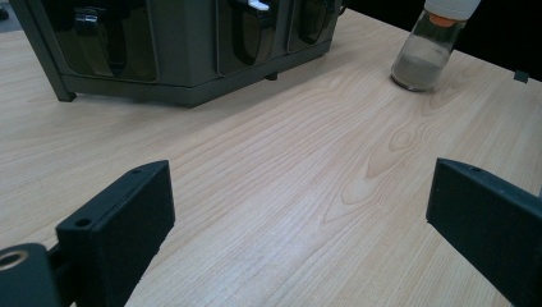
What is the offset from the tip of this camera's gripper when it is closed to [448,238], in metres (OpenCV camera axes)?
(0.048, 0.020, -0.024)

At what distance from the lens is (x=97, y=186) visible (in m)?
0.21

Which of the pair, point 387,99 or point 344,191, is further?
point 387,99

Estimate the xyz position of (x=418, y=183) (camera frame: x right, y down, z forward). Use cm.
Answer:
(13.4, 2.7, 25.2)

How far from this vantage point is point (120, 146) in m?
0.24

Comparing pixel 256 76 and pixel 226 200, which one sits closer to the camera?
pixel 226 200

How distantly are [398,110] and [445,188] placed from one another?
28.1cm

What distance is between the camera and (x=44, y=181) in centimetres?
21.0

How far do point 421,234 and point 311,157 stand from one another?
108 millimetres

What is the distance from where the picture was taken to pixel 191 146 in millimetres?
253

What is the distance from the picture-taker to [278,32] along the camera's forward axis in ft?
1.08

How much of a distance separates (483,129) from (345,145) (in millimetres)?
193

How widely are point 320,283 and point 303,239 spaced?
0.03 m

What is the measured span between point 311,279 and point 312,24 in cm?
30.4

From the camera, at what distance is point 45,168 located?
21.9 cm

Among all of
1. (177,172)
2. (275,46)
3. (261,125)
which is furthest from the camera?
(275,46)

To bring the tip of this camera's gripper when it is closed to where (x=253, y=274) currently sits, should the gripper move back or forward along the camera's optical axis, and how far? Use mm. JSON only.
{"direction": "forward", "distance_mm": 61}

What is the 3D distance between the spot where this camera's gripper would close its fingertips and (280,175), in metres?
0.13

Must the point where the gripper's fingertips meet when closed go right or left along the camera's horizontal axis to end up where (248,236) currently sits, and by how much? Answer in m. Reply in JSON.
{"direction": "left", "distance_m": 0.025}

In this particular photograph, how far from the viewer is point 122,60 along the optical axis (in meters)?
0.26

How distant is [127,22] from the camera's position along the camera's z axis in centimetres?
23.5

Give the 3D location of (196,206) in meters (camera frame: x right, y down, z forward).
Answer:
(-0.056, 0.039, 0.207)

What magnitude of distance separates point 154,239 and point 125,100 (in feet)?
0.85

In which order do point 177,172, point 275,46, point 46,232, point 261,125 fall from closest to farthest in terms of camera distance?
point 46,232
point 177,172
point 261,125
point 275,46

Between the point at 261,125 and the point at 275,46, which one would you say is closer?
the point at 261,125

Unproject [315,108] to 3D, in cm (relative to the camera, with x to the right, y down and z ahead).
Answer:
(5.1, -5.4, 32.5)

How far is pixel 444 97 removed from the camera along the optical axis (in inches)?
15.17
